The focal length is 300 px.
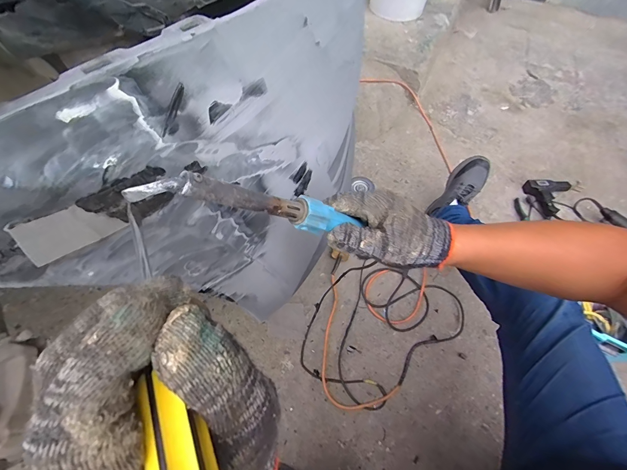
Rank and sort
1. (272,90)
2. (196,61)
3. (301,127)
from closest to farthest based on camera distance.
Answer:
(196,61) < (272,90) < (301,127)

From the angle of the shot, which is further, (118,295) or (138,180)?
(138,180)

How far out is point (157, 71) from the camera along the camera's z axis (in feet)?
0.535

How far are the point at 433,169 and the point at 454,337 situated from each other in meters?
0.666

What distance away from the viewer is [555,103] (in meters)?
1.415

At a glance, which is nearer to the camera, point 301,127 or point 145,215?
point 145,215

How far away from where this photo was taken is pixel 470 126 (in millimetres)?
1350

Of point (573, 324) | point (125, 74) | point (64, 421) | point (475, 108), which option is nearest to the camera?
point (64, 421)

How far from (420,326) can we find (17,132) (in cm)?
88.0

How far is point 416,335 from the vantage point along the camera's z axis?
0.825m

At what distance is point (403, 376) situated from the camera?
773 mm

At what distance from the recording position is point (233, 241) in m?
0.266

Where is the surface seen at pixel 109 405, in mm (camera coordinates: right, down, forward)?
(-60, 50, 89)

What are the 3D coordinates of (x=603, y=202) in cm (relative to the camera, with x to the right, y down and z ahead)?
(102.1, -11.4, 107.5)

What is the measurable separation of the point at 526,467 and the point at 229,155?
22.11 inches

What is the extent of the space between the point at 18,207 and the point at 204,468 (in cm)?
13.9

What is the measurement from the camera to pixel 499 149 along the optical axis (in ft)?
4.170

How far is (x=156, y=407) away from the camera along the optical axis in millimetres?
103

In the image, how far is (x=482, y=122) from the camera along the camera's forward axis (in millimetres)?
1362

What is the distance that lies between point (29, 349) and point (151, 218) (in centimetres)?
37.7

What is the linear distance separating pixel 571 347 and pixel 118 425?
63.5 cm

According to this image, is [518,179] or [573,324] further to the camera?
[518,179]

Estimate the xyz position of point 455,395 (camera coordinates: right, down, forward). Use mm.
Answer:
(349, 395, 750)
